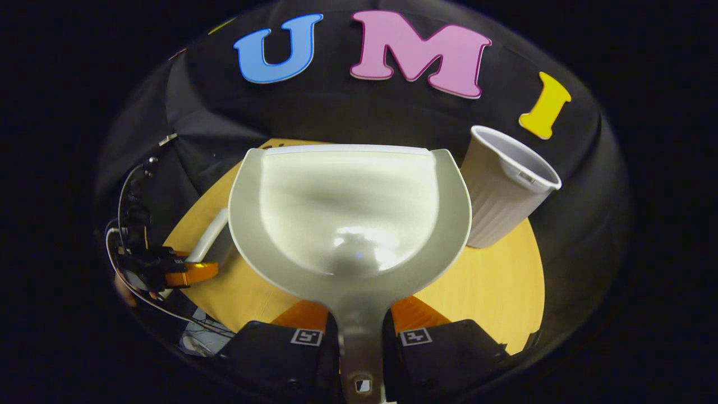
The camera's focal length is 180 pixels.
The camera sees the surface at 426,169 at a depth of 17 cm.
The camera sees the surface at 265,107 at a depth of 39 cm.
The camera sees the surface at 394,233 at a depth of 15 cm.
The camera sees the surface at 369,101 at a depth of 34 cm.
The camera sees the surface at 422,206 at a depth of 16 cm.
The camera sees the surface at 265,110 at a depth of 40 cm.
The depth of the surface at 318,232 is 15 cm.
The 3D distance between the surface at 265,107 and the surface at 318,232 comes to 48 cm.
